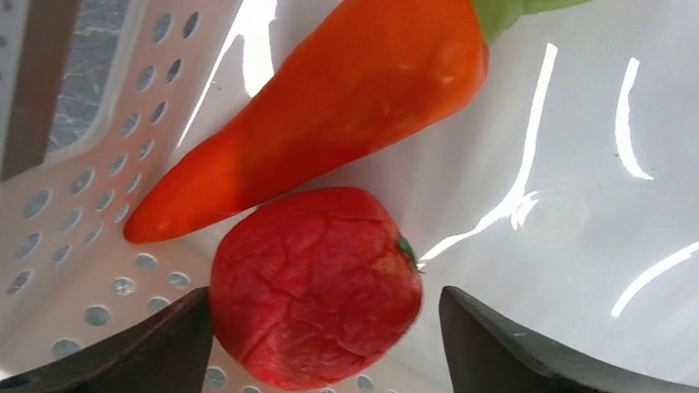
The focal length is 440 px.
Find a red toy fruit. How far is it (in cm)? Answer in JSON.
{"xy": [315, 285], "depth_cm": 11.7}
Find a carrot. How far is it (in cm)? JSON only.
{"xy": [383, 71], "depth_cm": 10.9}
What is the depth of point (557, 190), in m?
0.15
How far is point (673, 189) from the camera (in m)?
0.15
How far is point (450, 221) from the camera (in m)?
0.17
